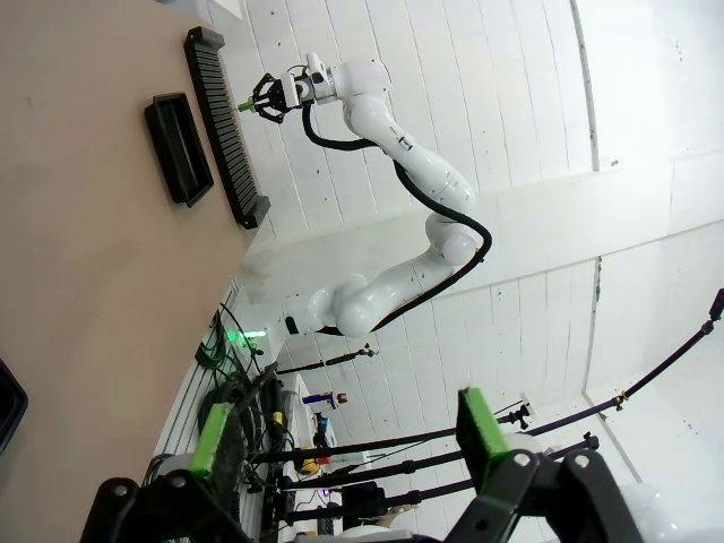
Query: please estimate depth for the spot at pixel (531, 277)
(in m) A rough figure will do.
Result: 2.36 m
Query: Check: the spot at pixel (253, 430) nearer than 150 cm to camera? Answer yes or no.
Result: Yes
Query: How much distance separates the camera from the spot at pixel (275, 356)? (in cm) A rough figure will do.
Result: 117 cm
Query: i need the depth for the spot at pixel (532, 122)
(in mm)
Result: 1934 mm
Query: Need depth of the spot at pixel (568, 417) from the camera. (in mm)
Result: 968 mm
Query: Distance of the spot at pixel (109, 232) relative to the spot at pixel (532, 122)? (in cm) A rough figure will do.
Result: 209 cm
